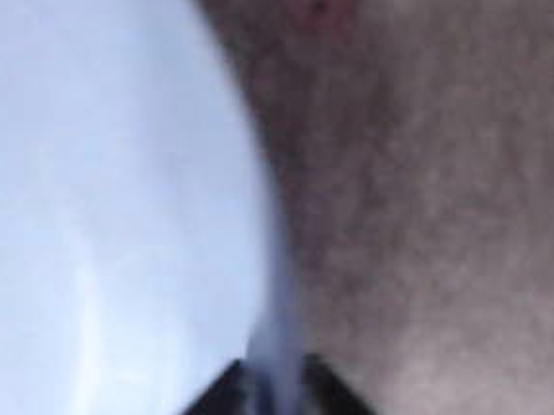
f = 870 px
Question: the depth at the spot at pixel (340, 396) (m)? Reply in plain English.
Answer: 0.116 m, roughly.

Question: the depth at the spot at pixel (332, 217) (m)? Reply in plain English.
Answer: 0.142 m, roughly.

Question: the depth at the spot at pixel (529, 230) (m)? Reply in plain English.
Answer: 0.134 m, roughly.

